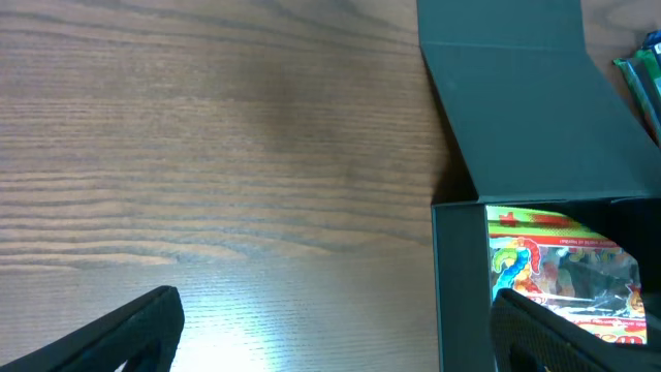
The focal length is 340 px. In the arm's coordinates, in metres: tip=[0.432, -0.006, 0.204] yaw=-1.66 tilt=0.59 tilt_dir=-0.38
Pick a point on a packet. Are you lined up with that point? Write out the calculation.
Packet: at (559, 270)
Going straight down, the gripper lands at: (286, 249)
Error right in the picture ≈ 0.242 m
Error up in the picture ≈ -0.018 m
Picture right, in the arm's axes = (cos(yaw), sin(yaw)) = (cos(-1.66), sin(-1.66)) = (-0.089, -0.996)
Picture up, in the arm's axes = (-sin(yaw), cos(yaw)) = (0.996, -0.089)
Move = error right · picture right + error up · picture up = 0.242 · (-0.089, -0.996) + (-0.018) · (0.996, -0.089) = (-0.039, -0.239) m
Goal = tip + move = (0.432, -0.006) + (-0.039, -0.239) = (0.393, -0.245) m
Distance to move = √((-0.039)² + (-0.239)²) = 0.242 m
Lined up (within 0.02 m)? 0.242 ≥ 0.02, so no
